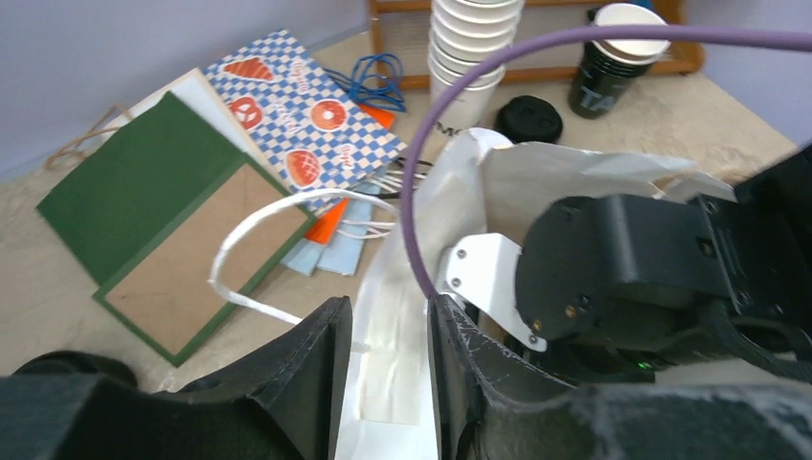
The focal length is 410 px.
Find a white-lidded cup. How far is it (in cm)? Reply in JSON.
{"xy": [475, 40], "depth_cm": 40.4}
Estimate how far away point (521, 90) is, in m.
0.601
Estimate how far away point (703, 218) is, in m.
0.156
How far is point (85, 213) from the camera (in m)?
0.462
